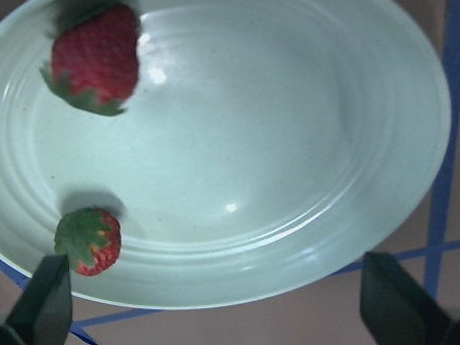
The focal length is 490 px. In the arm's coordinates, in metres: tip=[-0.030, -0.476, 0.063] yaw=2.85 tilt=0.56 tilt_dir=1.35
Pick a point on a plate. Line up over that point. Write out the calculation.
Plate: at (280, 137)
Spot straight below the gripper: (202, 133)
Offset right in the picture ≈ 0.033 m
Offset up in the picture ≈ -0.006 m
Picture right, in the arm's axes = (cos(yaw), sin(yaw)) = (cos(2.85), sin(2.85)) = (-0.958, 0.287)
Picture up, in the arm's axes = (-sin(yaw), cos(yaw)) = (-0.287, -0.958)
Move = offset right × picture right + offset up × picture up = 0.033 × (-0.958, 0.287) + (-0.006) × (-0.287, -0.958) = (-0.030, 0.015) m
Goal = tip + move = (-0.030, -0.476) + (-0.030, 0.015) = (-0.060, -0.461) m
Length of the move = √((-0.030)² + 0.015²) = 0.034 m
Lined up before the move (within 0.02 m)? 0.034 ≥ 0.02, so no
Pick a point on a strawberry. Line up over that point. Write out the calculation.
Strawberry: at (89, 232)
Spot straight below the gripper: (202, 133)
Offset right in the picture ≈ -0.052 m
Offset up in the picture ≈ -0.043 m
Picture right, in the arm's axes = (cos(yaw), sin(yaw)) = (cos(2.85), sin(2.85)) = (-0.958, 0.287)
Picture up, in the arm's axes = (-sin(yaw), cos(yaw)) = (-0.287, -0.958)
Move = offset right × picture right + offset up × picture up = -0.052 × (-0.958, 0.287) + (-0.043) × (-0.287, -0.958) = (0.062, 0.026) m
Goal = tip + move = (-0.030, -0.476) + (0.062, 0.026) = (0.032, -0.450) m
Length of the move = √(0.062² + 0.026²) = 0.067 m
Lined up before the move (within 0.02 m)? 0.067 ≥ 0.02, so no
